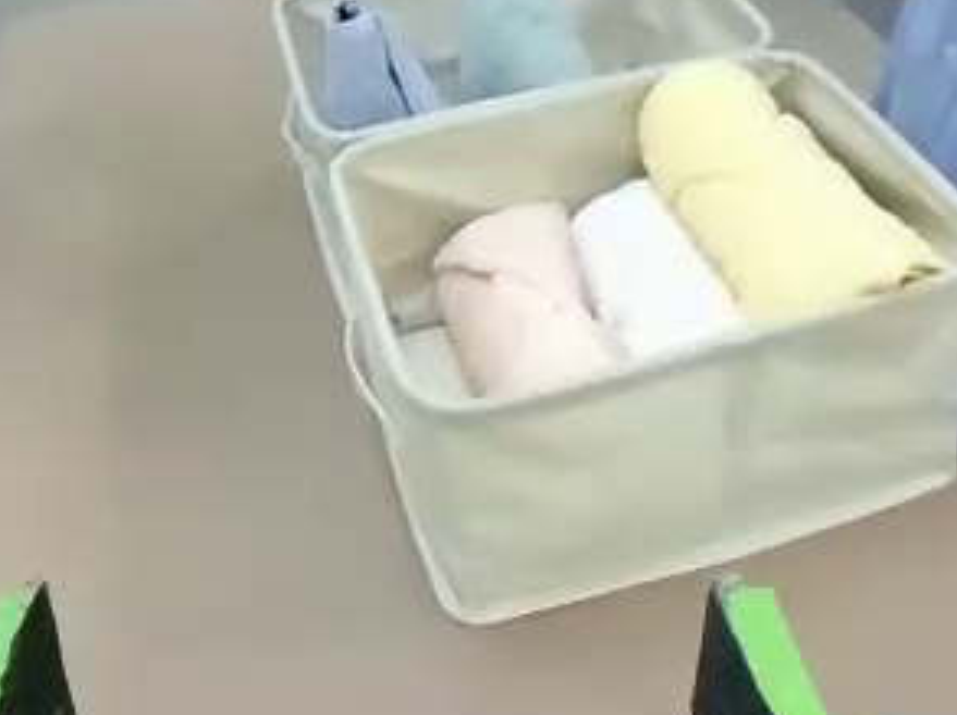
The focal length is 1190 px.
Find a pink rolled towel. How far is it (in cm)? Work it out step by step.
Position in the image: (524, 298)
Edges: (446, 327), (583, 282)
Apparent size = √((583 − 446)² + (327 − 282)²) = 144 px
Actual size ≈ 7.9 cm
Depth = focal length × actual size ÷ apparent size = 1190 × 7.9 ÷ 144 = 65.3 cm
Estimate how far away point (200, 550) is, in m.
0.614
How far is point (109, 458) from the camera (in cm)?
67.7
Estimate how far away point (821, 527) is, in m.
0.553
